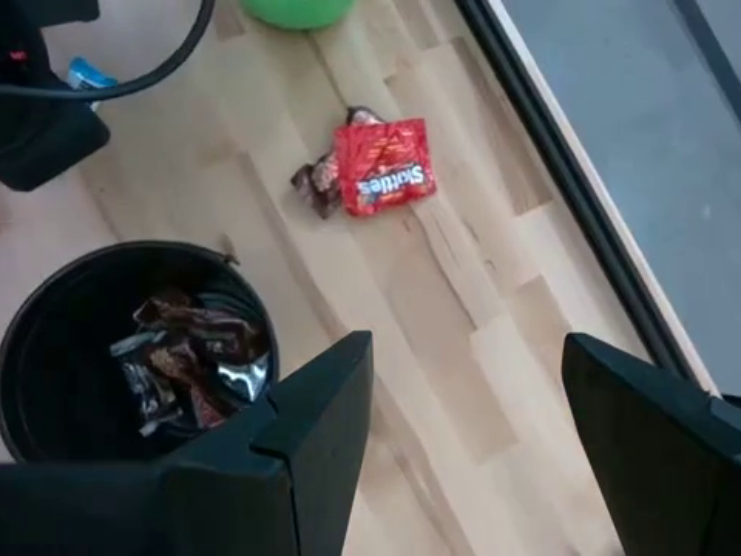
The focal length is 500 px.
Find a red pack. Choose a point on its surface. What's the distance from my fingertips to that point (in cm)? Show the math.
Where the fingertips would meet: pixel (485, 360), depth: about 10.9 cm
Red pack: pixel (382, 152), depth: about 41.5 cm
Forward = object depth - fingertip depth = 41.5 - 10.9 = 30.6 cm
Right of the fingertips: about -5.5 cm
Down from the fingertips: about -12.0 cm
Straight-line distance = sqrt(forward^2 + right^2 + down^2) = sqrt(30.6^2 + (-5.5)^2 + (-12.0)^2) = 33.3 cm
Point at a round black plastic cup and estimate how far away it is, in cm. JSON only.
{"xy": [62, 399], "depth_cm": 30.7}
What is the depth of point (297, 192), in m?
0.415
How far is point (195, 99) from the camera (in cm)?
41.2
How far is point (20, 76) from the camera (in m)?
0.282
